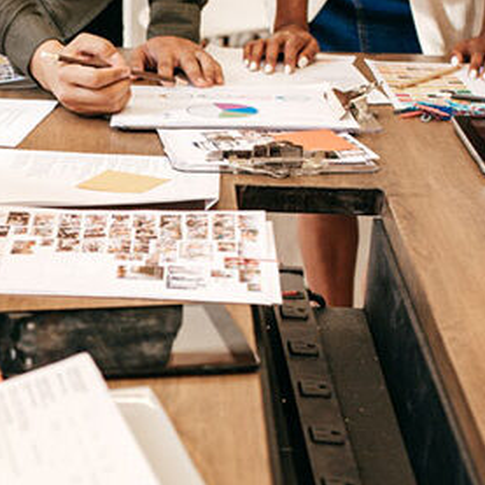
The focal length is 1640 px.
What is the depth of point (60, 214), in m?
1.531
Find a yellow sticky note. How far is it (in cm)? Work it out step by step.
Position in the image: (121, 182)
Endpoints: (77, 184), (167, 181)
Span in pixels = sqrt((167 - 77)**2 + (184 - 181)**2) = 90 px
True span ~ 8.8 cm
Distance = focal length * true span / span in pixels = 1640 * 8.8 / 90 = 160.4 cm
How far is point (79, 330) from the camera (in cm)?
131.5
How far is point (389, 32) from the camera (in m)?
2.302
